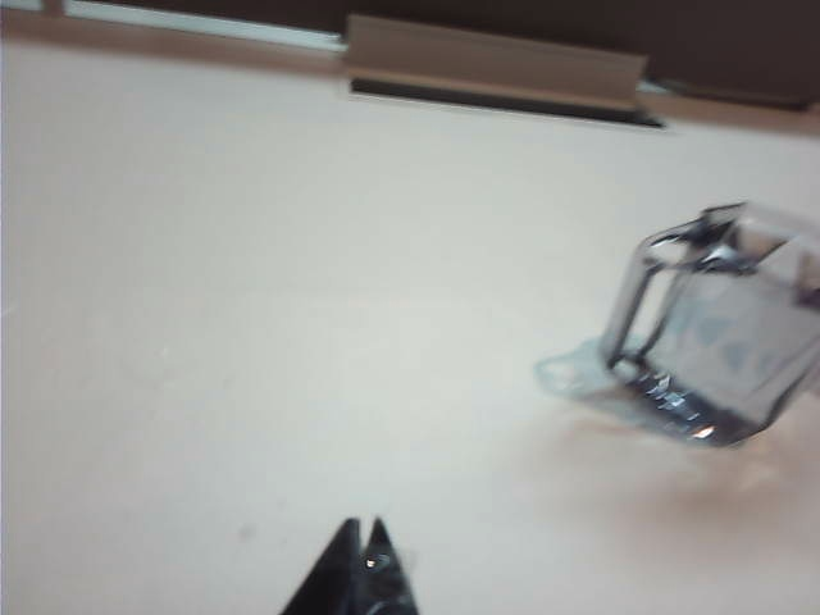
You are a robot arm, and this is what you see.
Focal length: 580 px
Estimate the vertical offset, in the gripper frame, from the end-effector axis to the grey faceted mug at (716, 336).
5.7 centimetres down
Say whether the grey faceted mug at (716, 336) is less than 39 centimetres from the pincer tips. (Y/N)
Y
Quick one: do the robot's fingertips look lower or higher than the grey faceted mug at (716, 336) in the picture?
lower
